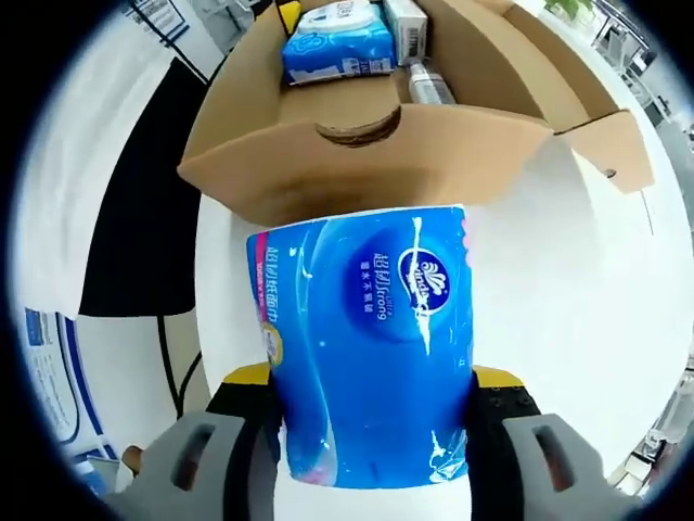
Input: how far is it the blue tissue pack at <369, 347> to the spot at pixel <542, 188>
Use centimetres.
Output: 19 centimetres
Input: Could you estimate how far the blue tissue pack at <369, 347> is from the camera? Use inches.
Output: 3 inches
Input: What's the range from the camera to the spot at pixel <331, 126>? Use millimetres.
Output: 160 millimetres
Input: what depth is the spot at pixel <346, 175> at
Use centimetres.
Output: 10 centimetres
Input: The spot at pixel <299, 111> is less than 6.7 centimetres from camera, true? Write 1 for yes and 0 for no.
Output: 0
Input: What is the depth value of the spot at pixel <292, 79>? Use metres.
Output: 0.16 metres
